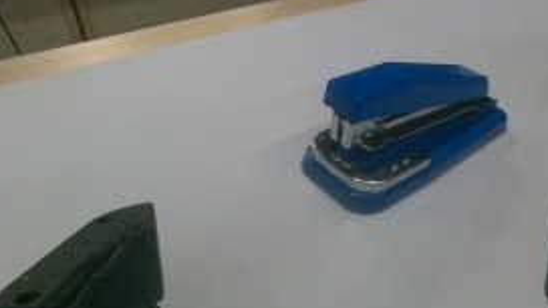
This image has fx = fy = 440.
The breadth of the blue stapler is about 68 mm.
Along its longest axis, the blue stapler measures 110 mm.
